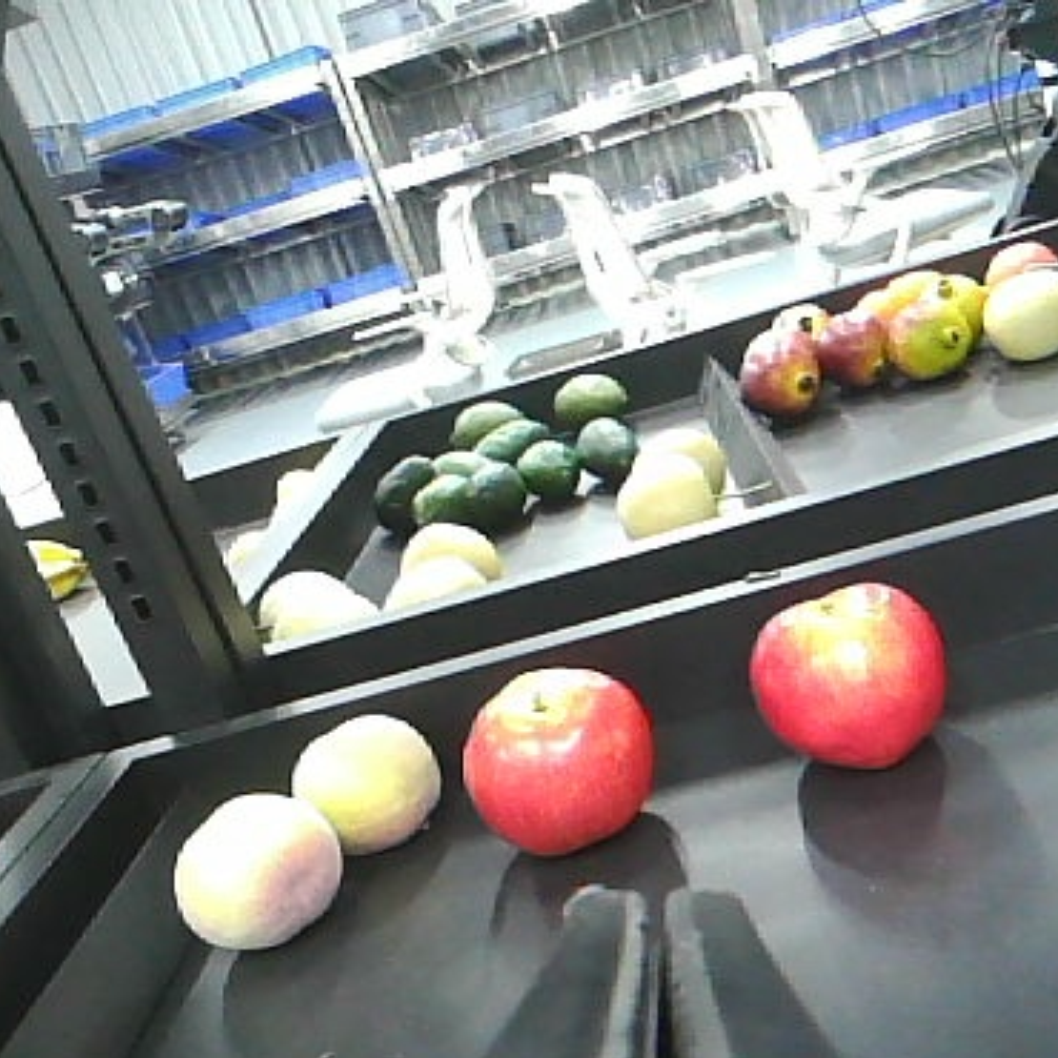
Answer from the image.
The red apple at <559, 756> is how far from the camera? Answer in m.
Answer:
0.695 metres
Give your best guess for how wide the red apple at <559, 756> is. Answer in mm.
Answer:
96 millimetres
